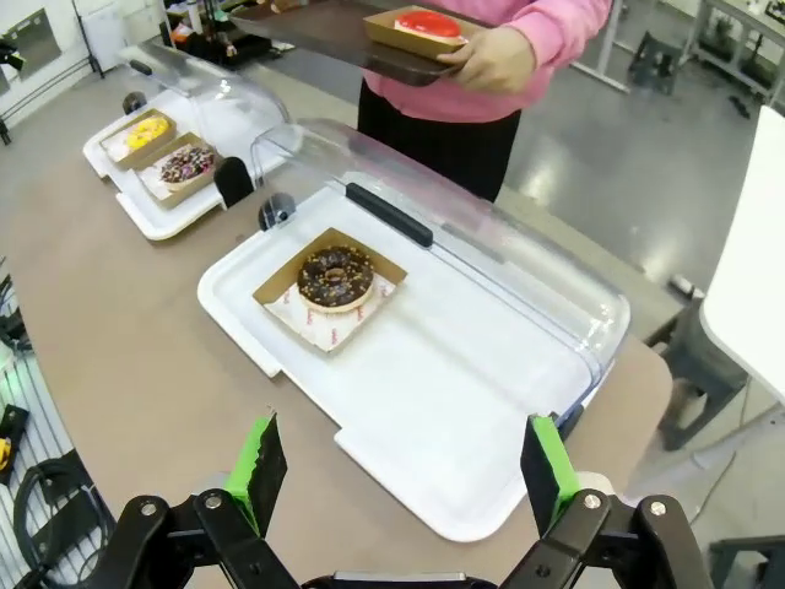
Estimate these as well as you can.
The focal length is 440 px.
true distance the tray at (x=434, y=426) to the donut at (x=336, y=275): 0.21 metres
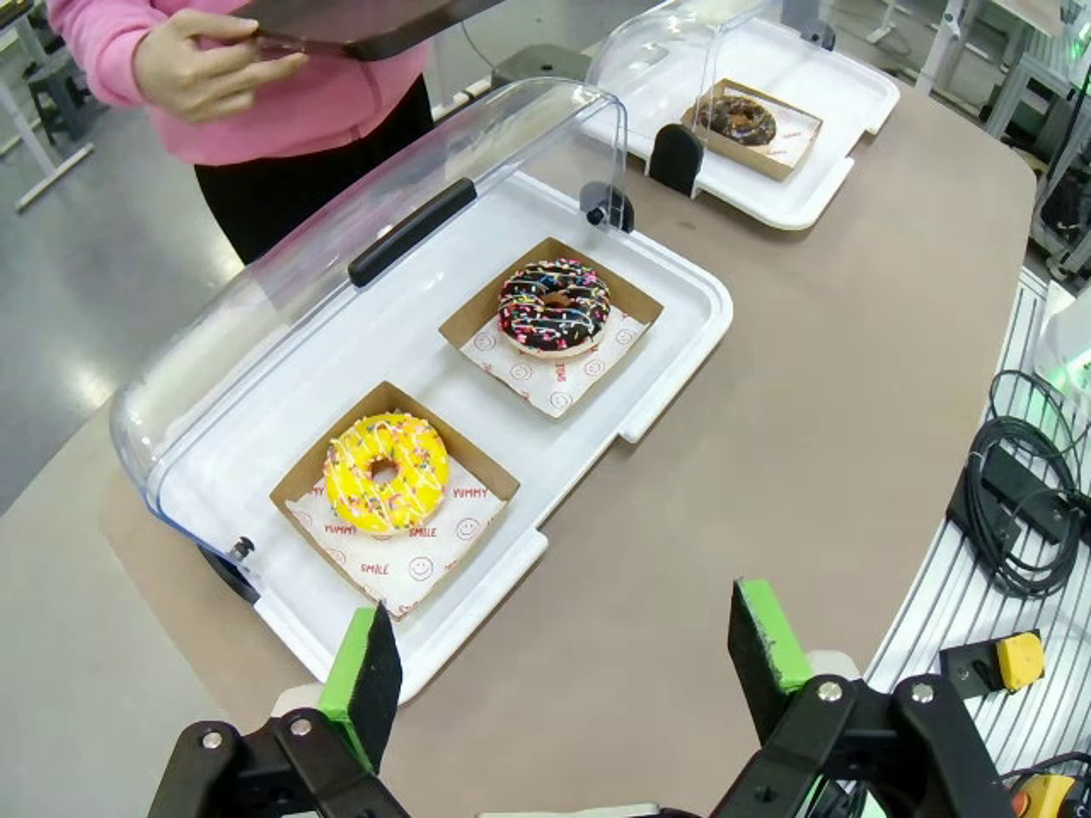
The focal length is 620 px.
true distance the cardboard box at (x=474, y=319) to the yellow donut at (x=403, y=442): 0.13 metres
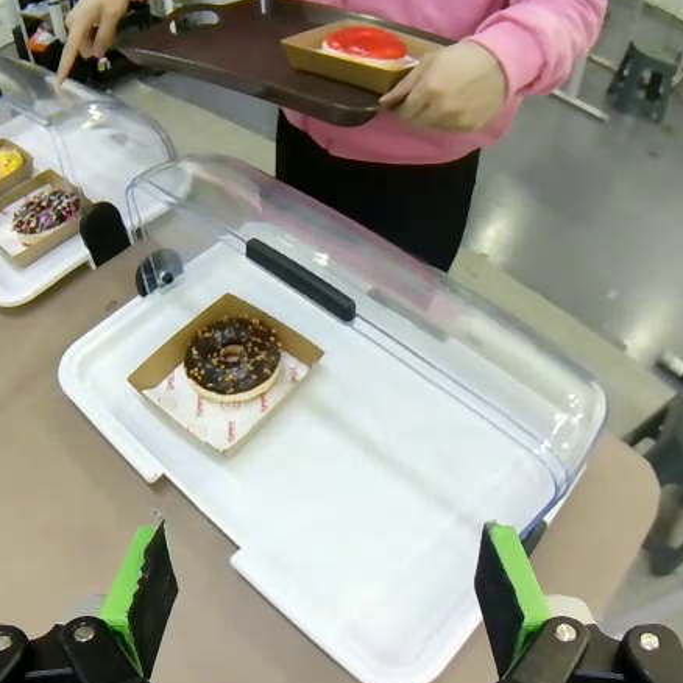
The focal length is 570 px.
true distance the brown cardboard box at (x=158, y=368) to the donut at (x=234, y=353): 0.08 metres
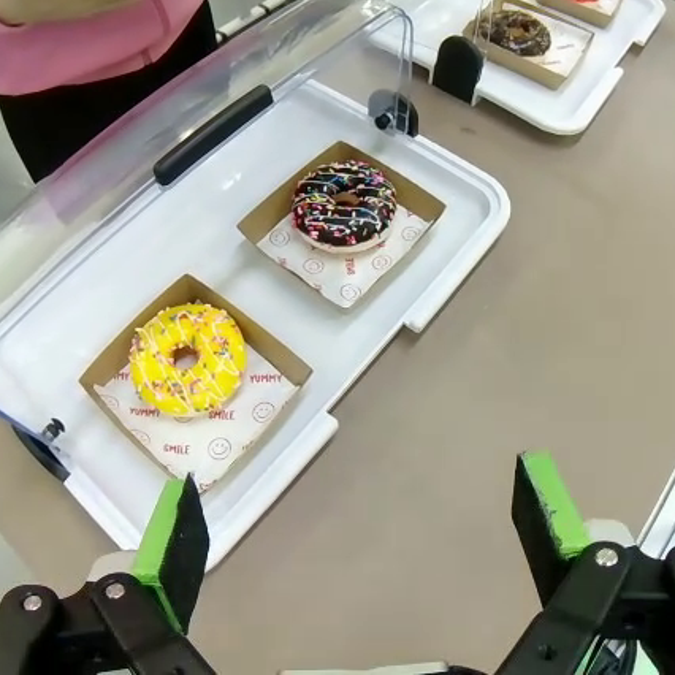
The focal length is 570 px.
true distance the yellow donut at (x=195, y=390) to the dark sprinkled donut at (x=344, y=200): 0.21 metres
